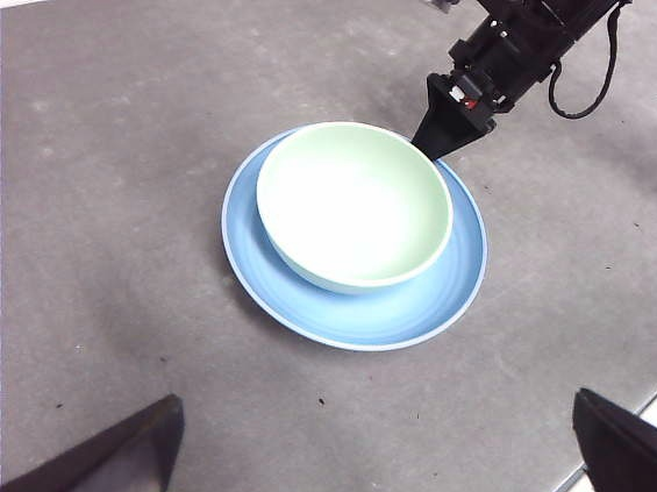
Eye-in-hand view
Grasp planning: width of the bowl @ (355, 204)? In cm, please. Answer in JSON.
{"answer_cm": 15.3}
